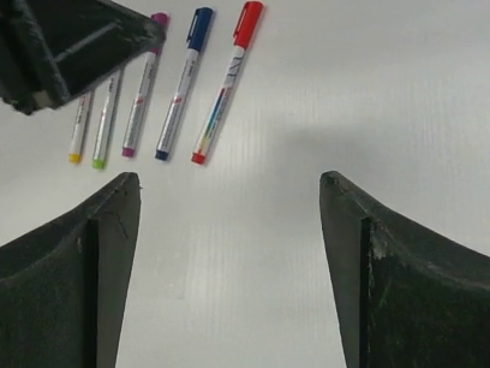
The blue pen at pixel column 202, row 19 lies at roughly 42 centimeters from the camera.
The left-right offset of the magenta-capped pen at pixel column 150, row 65 with respect to the end effector is 7 centimeters to the left.
Relative to the jaws, the side-to-side position of the red cap at pixel column 252, row 10 is 2 centimeters to the right.
To reach the blue pen at pixel column 202, row 19, the hand has to go left.
As far as I can tell, the magenta-capped pen at pixel column 150, row 65 is 44 centimeters from the camera.
